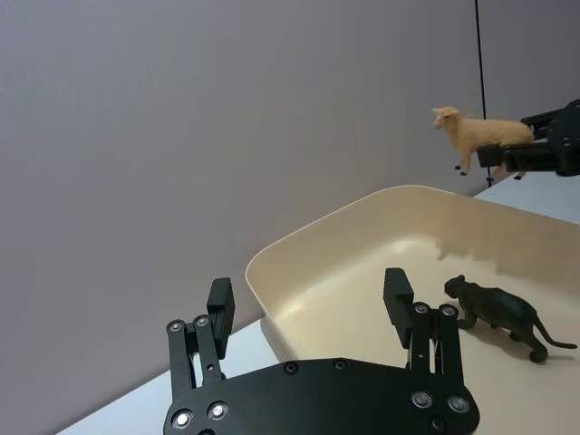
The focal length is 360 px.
Q1. The point at (495, 200) vs the point at (451, 42): is the first one nearer the camera? (yes/no)
A1. No

Q2. What's the depth to the point at (119, 129)?
A2. 30.0 centimetres

Q3. Tell me how far into the scene the point at (210, 87) sits, measured from the camera.
A3. 32.4 centimetres

Q4. Which one is deeper in the image, the point at (536, 387) or the point at (180, 110)?
A4. The point at (180, 110)

